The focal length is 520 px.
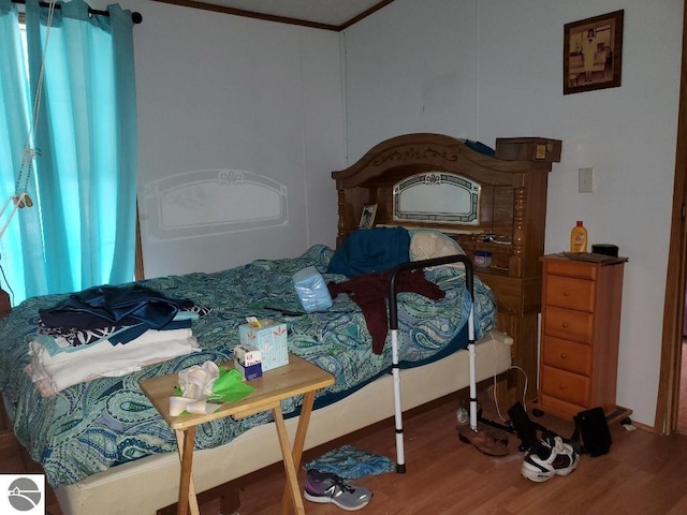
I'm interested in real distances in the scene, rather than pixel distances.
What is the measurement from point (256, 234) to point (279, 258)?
30 cm

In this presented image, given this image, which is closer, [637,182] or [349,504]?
[349,504]

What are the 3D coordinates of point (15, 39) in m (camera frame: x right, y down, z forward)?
(-1.86, -1.24, 2.92)

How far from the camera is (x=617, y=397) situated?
110 inches

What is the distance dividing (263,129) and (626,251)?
2.63m

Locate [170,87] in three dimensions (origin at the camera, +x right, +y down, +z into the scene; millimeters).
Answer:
(-1186, -1164, 3525)

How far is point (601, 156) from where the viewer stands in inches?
106

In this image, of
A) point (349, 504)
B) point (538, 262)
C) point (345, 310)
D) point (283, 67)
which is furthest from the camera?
point (283, 67)

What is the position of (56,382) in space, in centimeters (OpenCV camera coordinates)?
(-94, 41, 168)

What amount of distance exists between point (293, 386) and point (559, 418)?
1935 mm

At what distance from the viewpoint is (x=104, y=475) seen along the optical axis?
64.7 inches

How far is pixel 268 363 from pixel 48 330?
2.61 ft

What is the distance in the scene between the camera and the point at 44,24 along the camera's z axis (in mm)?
3021

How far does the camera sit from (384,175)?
3.81 meters

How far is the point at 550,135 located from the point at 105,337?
248cm

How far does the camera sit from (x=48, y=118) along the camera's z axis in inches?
119

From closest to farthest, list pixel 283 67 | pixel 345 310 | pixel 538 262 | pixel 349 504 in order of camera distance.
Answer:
pixel 349 504
pixel 345 310
pixel 538 262
pixel 283 67

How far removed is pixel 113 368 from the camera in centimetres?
175

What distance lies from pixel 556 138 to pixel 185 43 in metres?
2.52

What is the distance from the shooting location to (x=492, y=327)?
9.21 ft

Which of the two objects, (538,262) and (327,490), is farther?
(538,262)

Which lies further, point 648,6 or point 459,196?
point 459,196

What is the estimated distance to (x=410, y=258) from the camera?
3.04m
